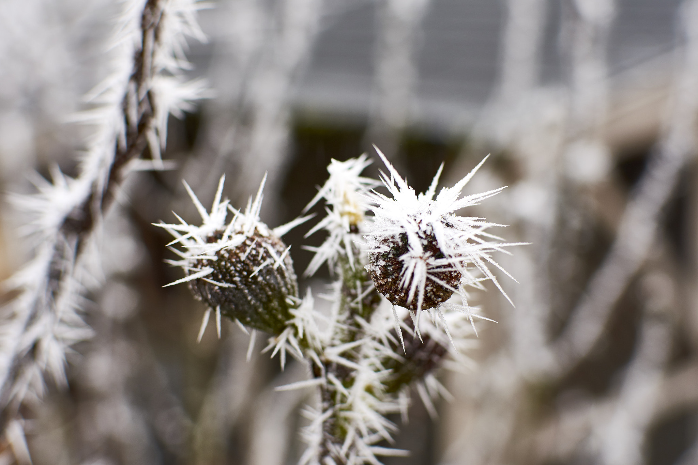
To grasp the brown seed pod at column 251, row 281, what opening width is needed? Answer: 1.4 cm
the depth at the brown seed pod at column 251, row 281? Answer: 8.3 cm
